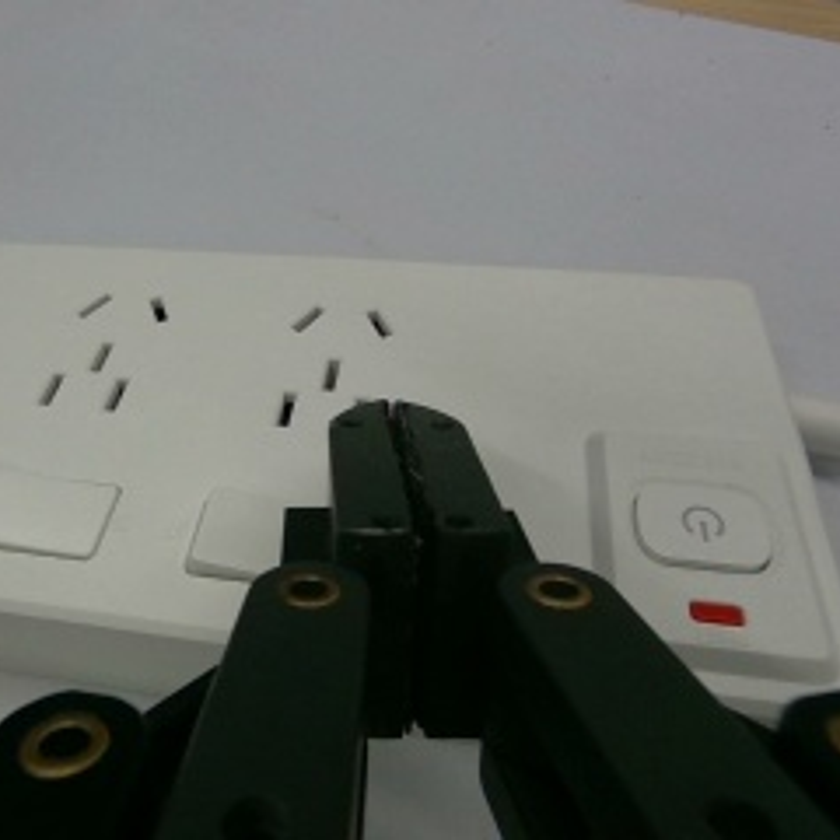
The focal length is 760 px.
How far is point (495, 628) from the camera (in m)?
0.07
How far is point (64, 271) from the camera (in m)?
0.16
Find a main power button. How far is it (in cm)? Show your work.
Pixel: (698, 519)
Edge pixels: (633, 520), (769, 532)
Span in the image = √((769 - 633)² + (532 - 520)²) = 137 px
True span ≈ 1.8 cm
Depth = focal length × true span / span in the image = 760 × 1.8 / 137 = 10.0 cm
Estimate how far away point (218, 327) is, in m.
0.14
